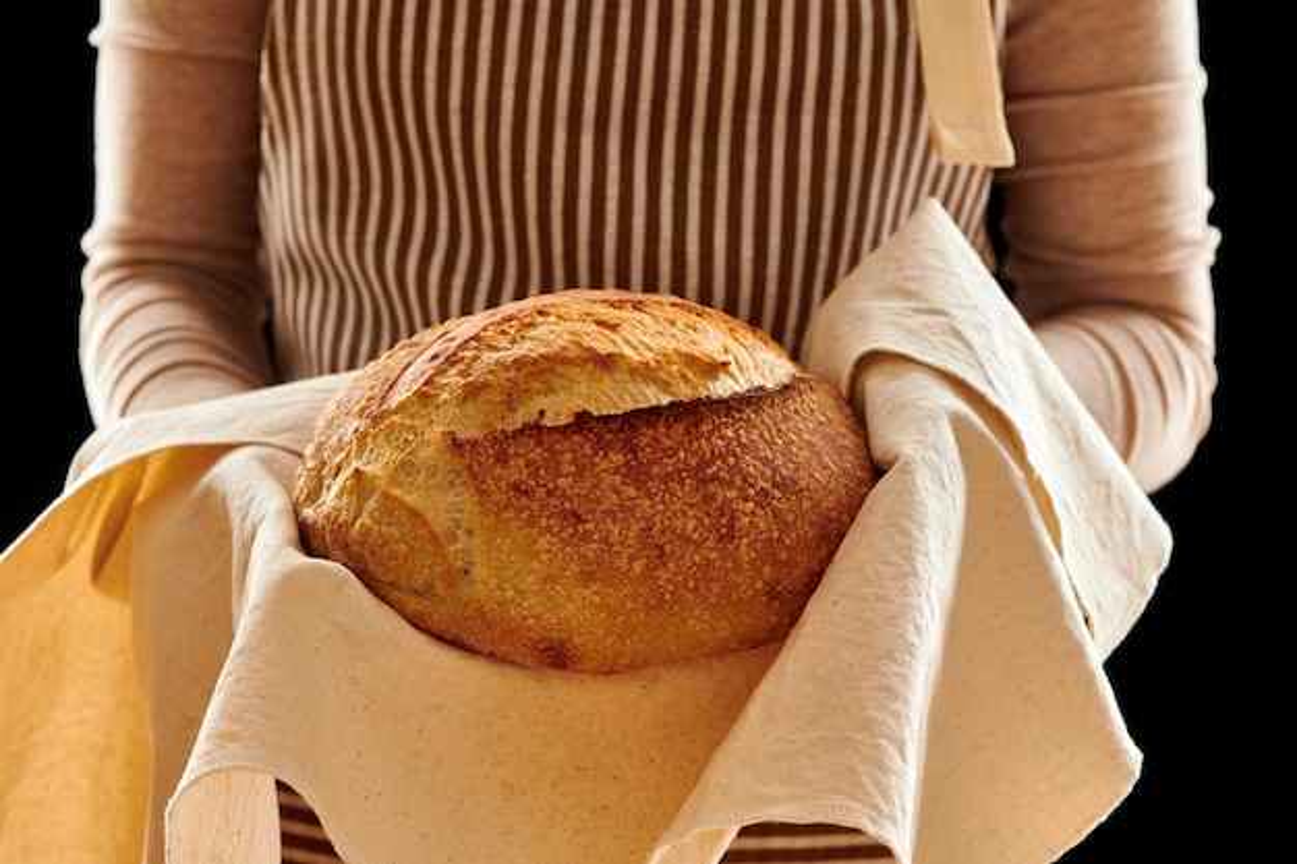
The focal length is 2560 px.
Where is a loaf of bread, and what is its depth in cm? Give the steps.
Location: (585, 483)
Endpoints: (299, 479), (871, 483)
Size in the image = √((871 − 299)² + (483 − 479)²) = 572 px
Real size ≈ 22.0 cm
Distance from the camera = focal length × real size / size in the image = 2560 × 22.0 / 572 = 98.5 cm
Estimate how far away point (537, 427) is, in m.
0.981
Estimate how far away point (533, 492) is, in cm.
97.0
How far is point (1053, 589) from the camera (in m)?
1.023
